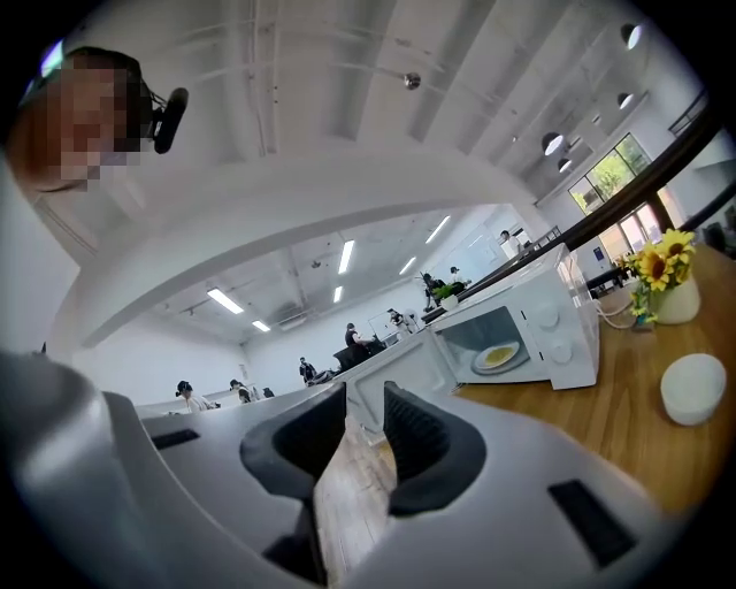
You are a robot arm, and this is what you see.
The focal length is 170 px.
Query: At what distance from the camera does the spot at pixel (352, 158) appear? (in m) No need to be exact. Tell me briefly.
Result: The spot at pixel (352, 158) is at a depth of 1.86 m.
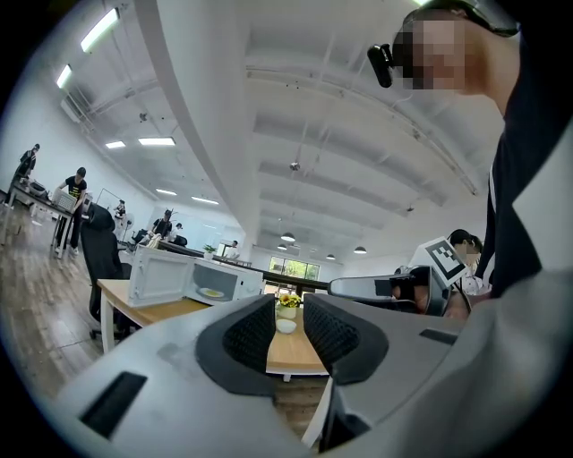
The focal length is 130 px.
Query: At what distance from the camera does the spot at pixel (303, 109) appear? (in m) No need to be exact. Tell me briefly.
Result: The spot at pixel (303, 109) is at a depth of 1.91 m.
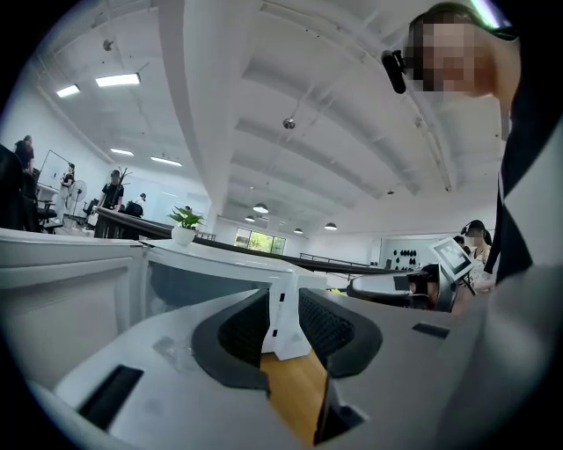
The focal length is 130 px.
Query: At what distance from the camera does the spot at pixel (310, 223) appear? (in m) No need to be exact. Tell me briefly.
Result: The spot at pixel (310, 223) is at a depth of 6.10 m.
